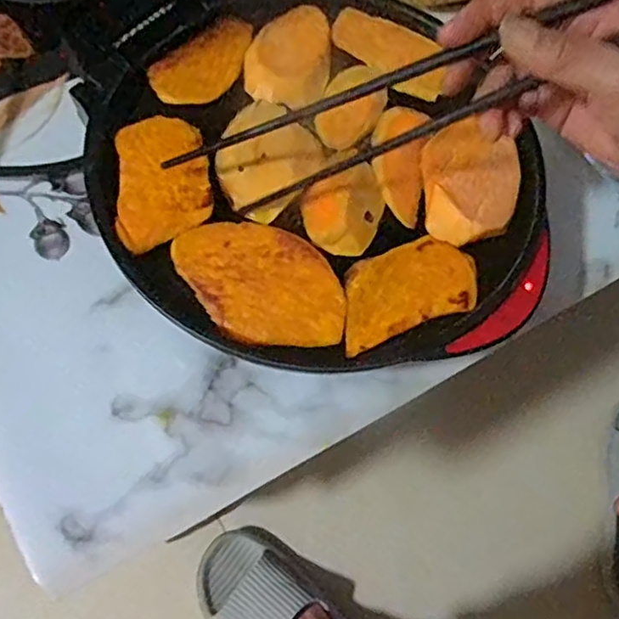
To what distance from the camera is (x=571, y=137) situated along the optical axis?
0.351 meters

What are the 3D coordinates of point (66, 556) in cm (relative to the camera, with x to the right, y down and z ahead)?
(-13.5, 13.8, 35.3)

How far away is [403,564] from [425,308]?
53.6 centimetres

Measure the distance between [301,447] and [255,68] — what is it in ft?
0.828

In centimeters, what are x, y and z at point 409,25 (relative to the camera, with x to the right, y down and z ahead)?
(7.3, -20.2, 47.0)

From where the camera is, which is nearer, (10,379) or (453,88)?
(453,88)

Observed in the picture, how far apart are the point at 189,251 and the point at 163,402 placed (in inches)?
3.71

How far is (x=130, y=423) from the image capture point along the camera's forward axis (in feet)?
1.271

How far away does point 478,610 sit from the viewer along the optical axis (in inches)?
30.23

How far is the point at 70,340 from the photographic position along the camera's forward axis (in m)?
0.411

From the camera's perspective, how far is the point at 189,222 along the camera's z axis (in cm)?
38.2

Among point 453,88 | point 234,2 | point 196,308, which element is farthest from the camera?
point 234,2

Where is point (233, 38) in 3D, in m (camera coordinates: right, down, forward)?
(-0.050, -0.181, 0.451)

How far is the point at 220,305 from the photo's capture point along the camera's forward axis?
1.200 feet

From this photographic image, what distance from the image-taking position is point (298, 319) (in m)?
0.365

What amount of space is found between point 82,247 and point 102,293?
0.119ft

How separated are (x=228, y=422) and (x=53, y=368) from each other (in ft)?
0.371

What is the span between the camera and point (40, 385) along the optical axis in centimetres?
39.7

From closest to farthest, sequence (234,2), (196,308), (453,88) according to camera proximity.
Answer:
1. (453,88)
2. (196,308)
3. (234,2)

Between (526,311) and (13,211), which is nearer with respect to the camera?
(526,311)

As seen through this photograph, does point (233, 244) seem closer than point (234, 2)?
Yes

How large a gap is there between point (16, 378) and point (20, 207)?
12.2cm

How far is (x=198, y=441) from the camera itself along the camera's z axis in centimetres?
38.3
